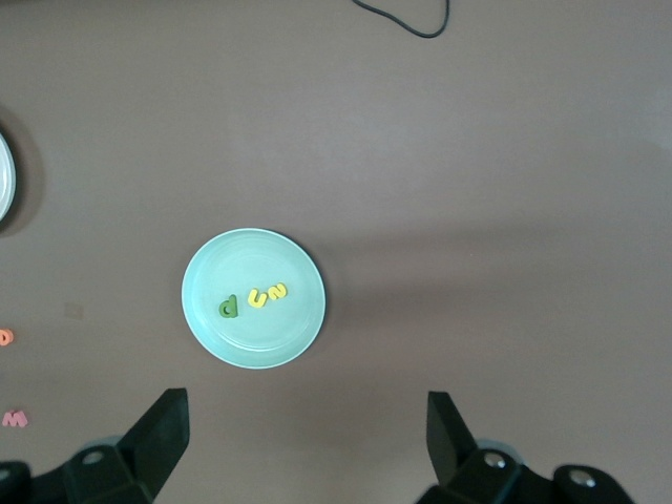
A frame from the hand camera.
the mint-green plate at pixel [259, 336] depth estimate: 58.2 centimetres
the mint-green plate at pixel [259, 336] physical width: 19.9 centimetres
